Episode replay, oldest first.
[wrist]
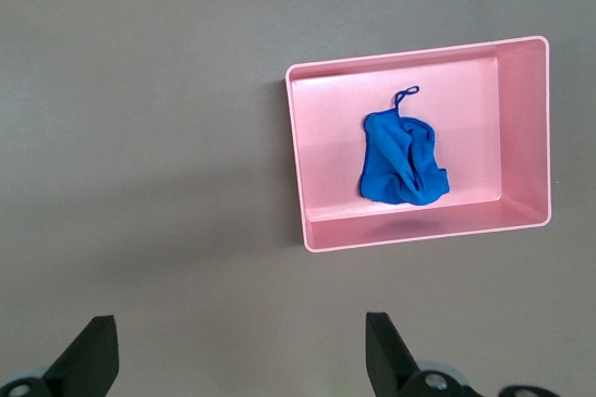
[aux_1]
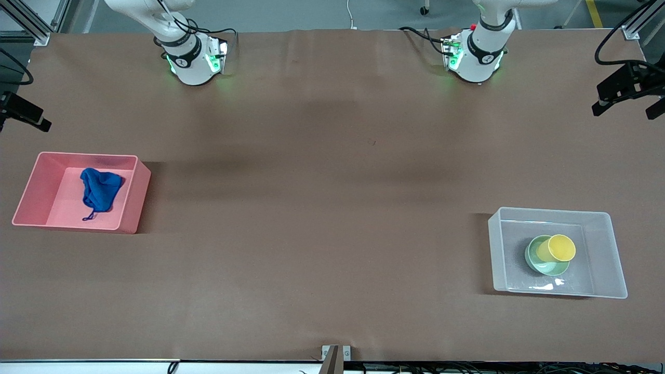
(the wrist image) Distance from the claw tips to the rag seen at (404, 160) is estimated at 447 mm.
